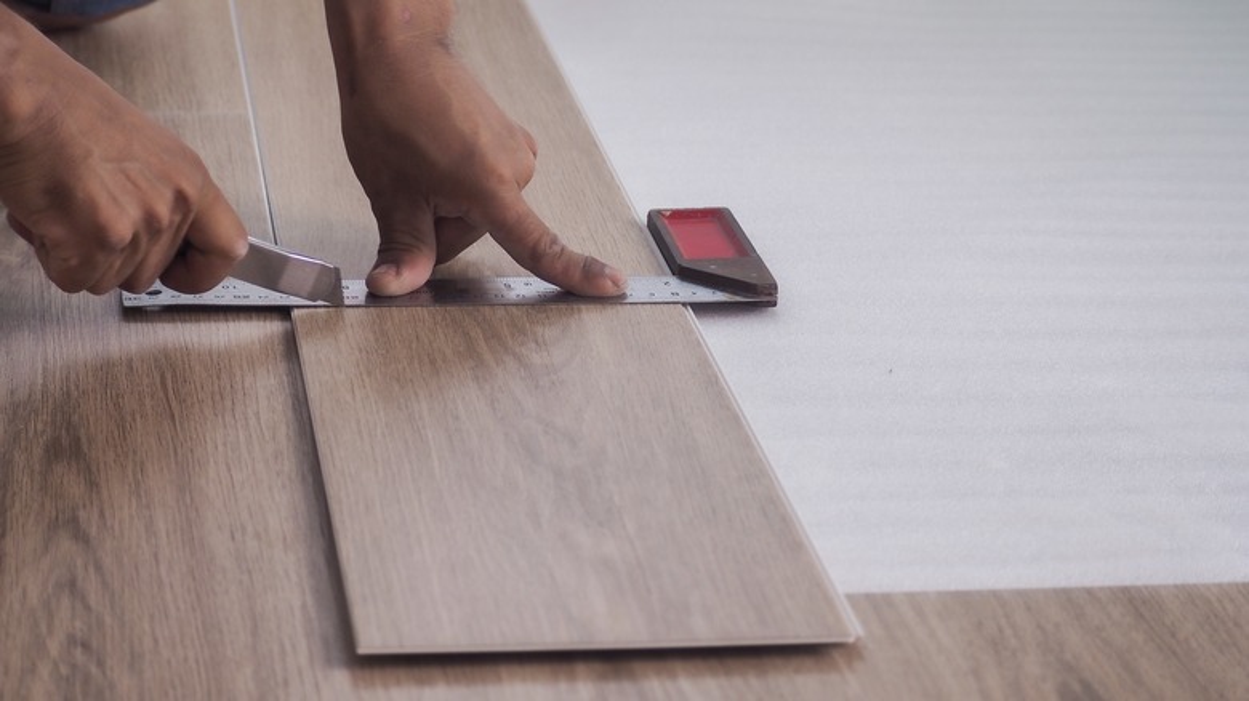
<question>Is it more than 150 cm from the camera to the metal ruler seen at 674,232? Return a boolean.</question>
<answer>False</answer>
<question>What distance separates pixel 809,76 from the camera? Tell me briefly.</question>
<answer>The z-distance from the camera to pixel 809,76 is 136 cm.</answer>
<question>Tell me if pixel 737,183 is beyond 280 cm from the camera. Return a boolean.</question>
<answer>False</answer>
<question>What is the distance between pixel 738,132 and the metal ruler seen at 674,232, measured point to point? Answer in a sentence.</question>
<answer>The vector from pixel 738,132 to the metal ruler seen at 674,232 has a length of 18 cm.</answer>
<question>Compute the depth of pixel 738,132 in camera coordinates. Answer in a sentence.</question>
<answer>The distance from the camera to pixel 738,132 comes out to 126 cm.</answer>
